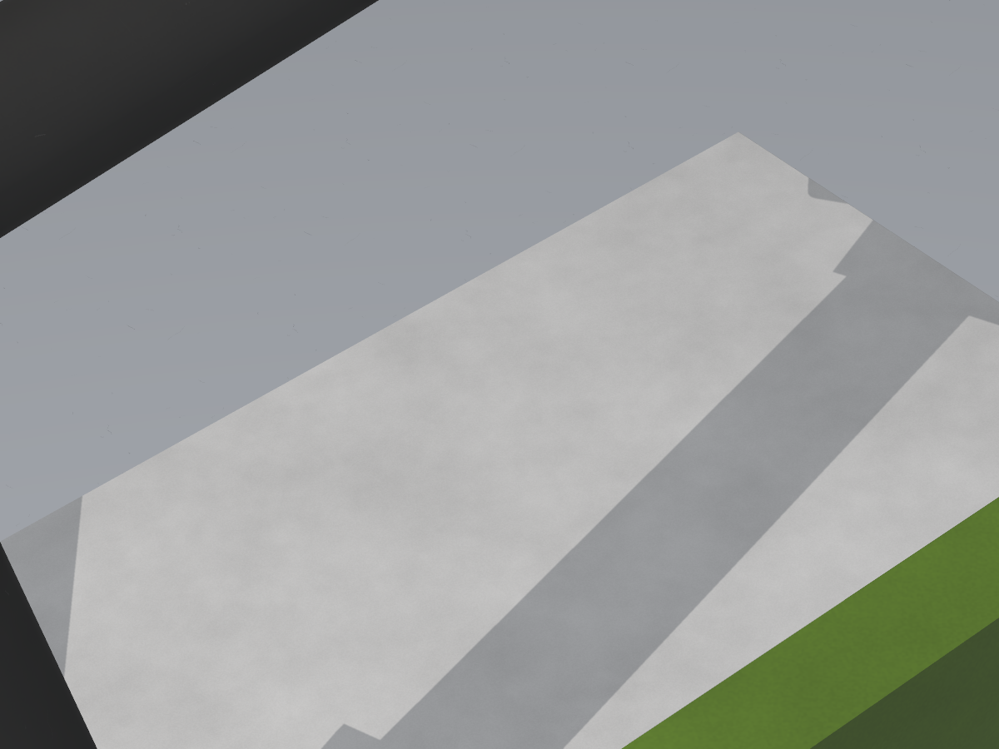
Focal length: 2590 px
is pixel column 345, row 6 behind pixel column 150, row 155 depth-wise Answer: no
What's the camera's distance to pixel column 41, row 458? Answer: I'd estimate 2.51 metres.
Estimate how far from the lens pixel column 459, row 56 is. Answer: Depth: 2.95 metres.
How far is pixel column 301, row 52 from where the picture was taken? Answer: The depth is 2.98 metres.
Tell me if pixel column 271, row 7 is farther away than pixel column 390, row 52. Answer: no
